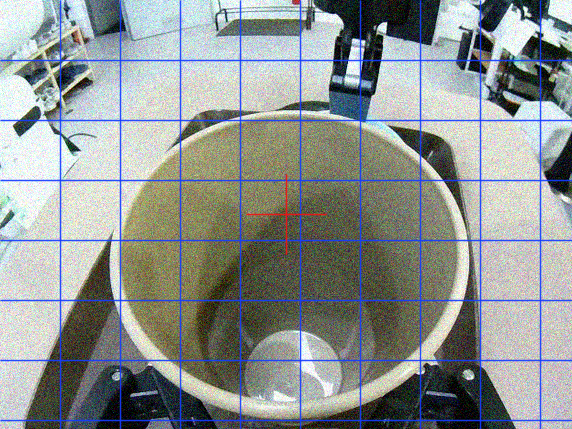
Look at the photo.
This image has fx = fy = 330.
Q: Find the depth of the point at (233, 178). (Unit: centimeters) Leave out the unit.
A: 12
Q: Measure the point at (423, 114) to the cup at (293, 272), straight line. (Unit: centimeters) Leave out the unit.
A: 35
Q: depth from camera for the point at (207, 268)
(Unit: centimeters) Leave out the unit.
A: 13
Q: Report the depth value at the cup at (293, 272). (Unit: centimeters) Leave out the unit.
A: 15
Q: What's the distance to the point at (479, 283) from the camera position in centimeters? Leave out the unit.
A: 24
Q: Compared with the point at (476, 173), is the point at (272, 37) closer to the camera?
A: Nope.
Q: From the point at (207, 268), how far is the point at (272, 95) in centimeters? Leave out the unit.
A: 37
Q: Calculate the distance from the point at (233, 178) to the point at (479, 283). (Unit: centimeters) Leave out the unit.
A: 23
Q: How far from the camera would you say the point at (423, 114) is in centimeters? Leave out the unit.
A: 41
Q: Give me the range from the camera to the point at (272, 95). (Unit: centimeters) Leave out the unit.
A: 44
